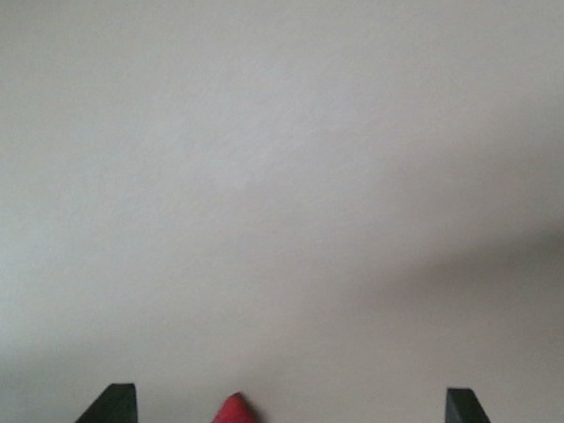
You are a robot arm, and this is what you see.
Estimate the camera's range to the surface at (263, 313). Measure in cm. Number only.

35.1

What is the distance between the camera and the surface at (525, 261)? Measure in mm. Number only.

300

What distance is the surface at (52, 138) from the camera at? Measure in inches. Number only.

14.5

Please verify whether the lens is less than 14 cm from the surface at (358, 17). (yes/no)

No.

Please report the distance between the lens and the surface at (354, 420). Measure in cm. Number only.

34.9

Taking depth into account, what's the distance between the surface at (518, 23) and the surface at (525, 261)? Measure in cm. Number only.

13.6

